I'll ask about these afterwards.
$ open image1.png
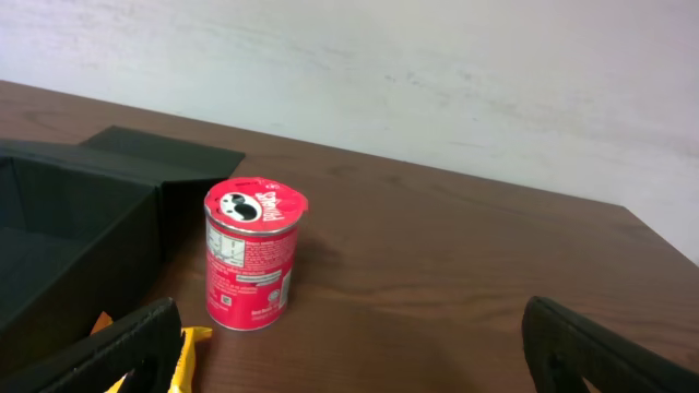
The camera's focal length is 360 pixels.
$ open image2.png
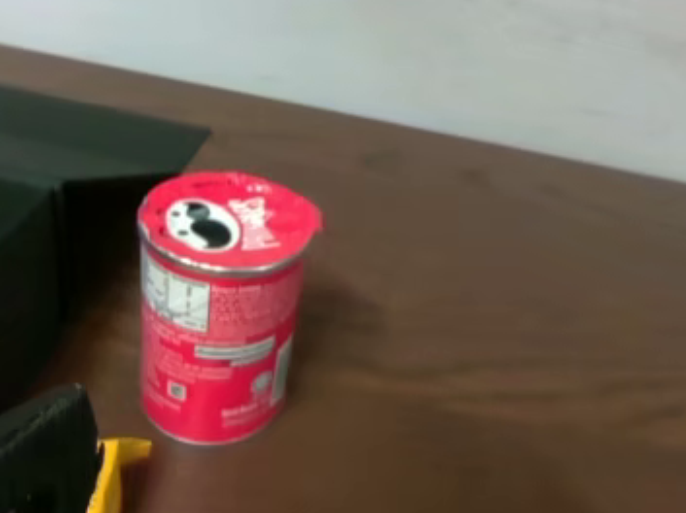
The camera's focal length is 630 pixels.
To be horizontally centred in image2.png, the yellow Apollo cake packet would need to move right.
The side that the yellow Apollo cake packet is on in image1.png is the left.
